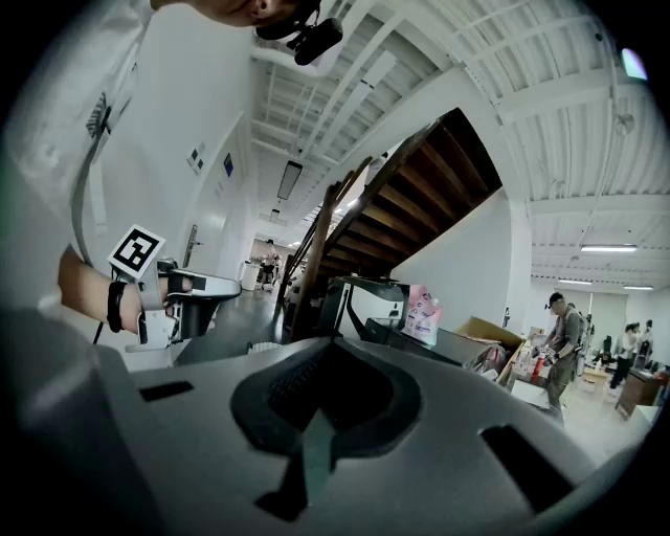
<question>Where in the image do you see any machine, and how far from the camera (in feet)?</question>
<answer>(x=356, y=305), 4.1 feet</answer>
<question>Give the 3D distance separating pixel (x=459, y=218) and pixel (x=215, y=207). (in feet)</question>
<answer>9.0</answer>
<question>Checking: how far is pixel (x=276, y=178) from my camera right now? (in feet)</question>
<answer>8.8</answer>
